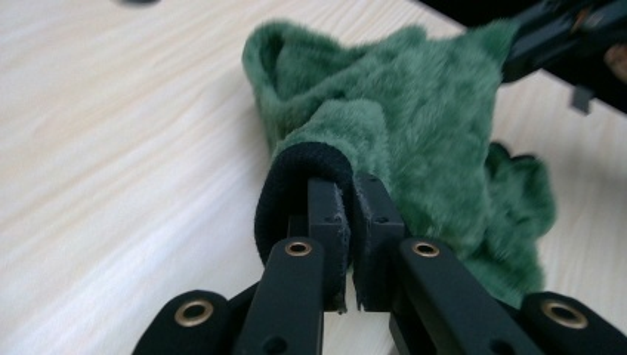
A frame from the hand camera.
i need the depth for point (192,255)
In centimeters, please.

19.3 centimeters

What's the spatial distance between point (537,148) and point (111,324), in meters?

0.367 meters

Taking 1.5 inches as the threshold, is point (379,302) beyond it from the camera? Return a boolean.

true

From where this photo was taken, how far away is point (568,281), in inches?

9.2 inches

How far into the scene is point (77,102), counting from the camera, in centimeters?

23.8 centimeters

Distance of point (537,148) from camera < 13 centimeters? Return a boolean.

false

